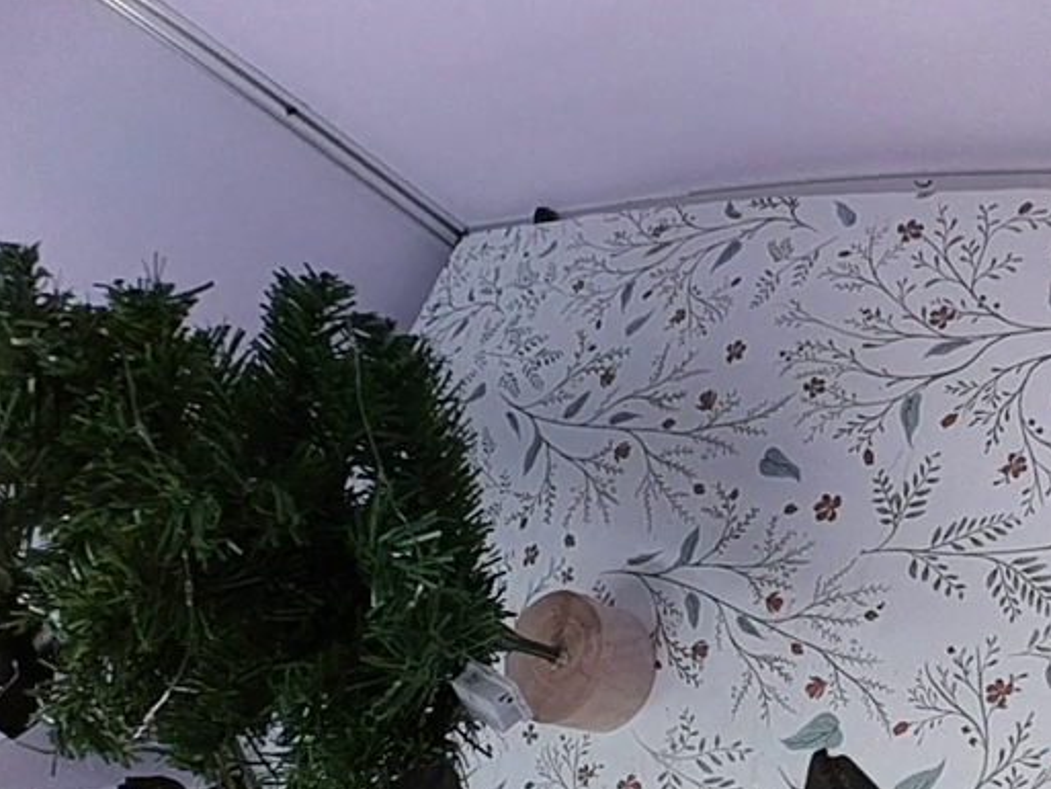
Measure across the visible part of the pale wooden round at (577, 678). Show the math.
Physical size ≈ 7.5 cm
Edges: (565, 726), (598, 601)
Size in the image = sqrt((598 - 565)^2 + (726 - 601)^2) = 129 px
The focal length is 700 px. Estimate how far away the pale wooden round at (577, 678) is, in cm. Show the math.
Distance from the camera = focal length * physical size / size in the image = 700 * 7.5 / 129 = 40.7 cm
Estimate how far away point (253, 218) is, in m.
0.729
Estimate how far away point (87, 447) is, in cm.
18.2
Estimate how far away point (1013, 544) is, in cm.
30.2
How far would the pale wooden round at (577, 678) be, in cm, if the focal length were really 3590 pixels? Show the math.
Distance from the camera = focal length * physical size / size in the image = 3590 * 7.5 / 129 = 208.7 cm
